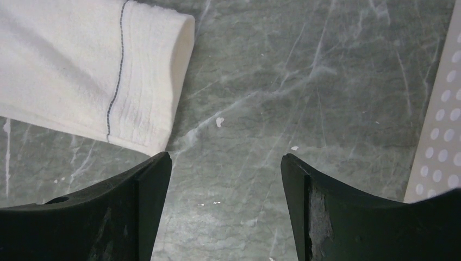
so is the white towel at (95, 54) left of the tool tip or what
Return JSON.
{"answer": true}

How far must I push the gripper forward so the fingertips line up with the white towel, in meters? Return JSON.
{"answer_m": 0.144}

